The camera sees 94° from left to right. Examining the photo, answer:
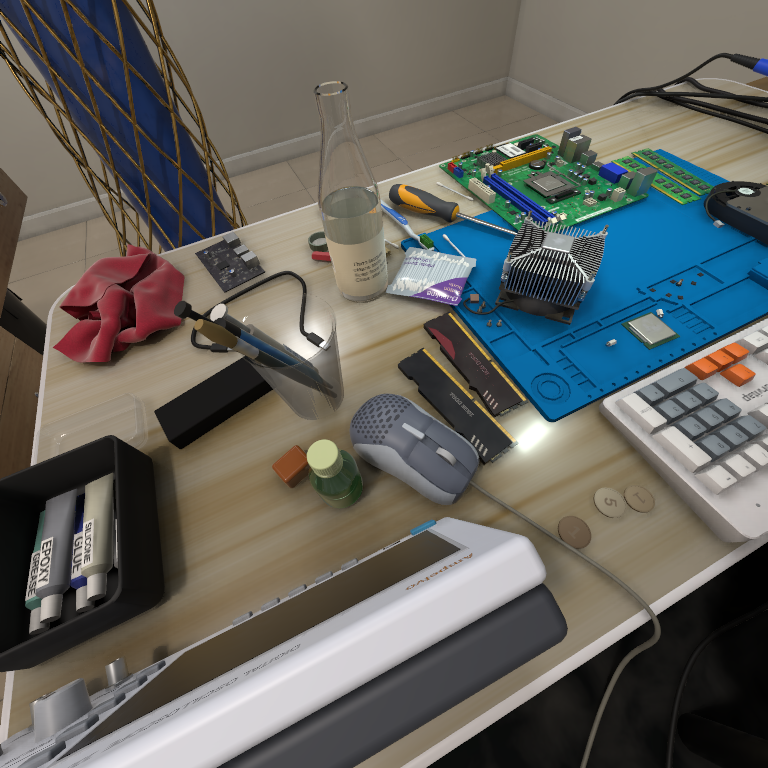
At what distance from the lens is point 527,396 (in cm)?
33.0

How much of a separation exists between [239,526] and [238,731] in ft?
0.627

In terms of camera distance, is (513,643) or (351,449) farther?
(351,449)

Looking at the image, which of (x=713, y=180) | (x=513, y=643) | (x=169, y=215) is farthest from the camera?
(x=169, y=215)

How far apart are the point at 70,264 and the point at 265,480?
222.6 centimetres

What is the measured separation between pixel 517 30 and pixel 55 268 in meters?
3.045

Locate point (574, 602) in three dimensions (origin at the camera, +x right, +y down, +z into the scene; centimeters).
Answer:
(13.1, 15.0, 24.3)

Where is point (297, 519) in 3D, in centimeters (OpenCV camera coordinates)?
(-7.0, 11.0, 28.8)

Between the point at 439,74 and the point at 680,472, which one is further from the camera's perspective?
the point at 439,74

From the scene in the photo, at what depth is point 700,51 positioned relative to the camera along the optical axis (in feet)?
4.950

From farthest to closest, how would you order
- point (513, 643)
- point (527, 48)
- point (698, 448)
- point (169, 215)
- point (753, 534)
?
point (527, 48) > point (169, 215) > point (698, 448) > point (753, 534) > point (513, 643)

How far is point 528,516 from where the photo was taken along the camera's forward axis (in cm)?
27.5

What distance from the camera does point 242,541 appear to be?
282mm

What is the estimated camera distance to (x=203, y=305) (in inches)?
17.25

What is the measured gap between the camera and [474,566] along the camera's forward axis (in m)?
0.130

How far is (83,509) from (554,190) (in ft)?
2.111

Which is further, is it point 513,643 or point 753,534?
point 753,534

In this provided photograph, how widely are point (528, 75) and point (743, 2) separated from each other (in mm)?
1186

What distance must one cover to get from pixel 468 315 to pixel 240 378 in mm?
248

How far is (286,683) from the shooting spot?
0.379 feet

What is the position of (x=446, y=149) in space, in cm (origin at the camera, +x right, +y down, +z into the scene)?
(38.0, -142.5, 215.1)

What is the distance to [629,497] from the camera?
275 mm

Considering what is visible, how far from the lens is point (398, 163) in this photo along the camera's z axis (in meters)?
2.103
